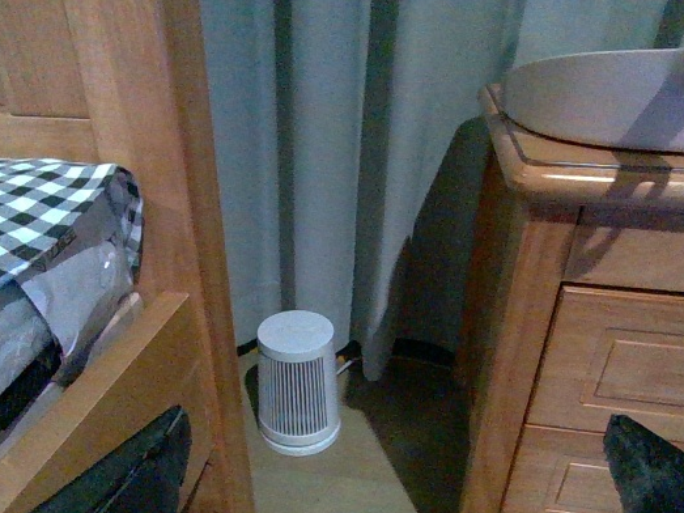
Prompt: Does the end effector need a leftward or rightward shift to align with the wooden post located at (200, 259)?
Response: Left

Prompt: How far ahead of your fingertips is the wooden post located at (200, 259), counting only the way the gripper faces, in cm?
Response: 29.0 centimeters

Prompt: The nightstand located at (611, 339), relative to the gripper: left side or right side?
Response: Right

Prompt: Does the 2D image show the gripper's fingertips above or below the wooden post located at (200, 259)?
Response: Below

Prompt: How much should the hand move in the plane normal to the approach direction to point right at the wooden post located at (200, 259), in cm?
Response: Left 12.2 centimeters, down 9.0 centimeters

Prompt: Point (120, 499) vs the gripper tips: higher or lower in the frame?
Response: Lower

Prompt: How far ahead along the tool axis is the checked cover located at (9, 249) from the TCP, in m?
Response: 0.162 meters

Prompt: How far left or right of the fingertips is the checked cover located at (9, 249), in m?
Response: Left 0.177 meters

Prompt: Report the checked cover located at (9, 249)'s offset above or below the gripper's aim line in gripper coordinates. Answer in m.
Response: Down 0.028 meters

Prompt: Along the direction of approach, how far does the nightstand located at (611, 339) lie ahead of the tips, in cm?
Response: 28.0 centimeters

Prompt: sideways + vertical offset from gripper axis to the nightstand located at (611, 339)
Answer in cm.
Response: Right 20.4 centimeters, down 15.6 centimeters

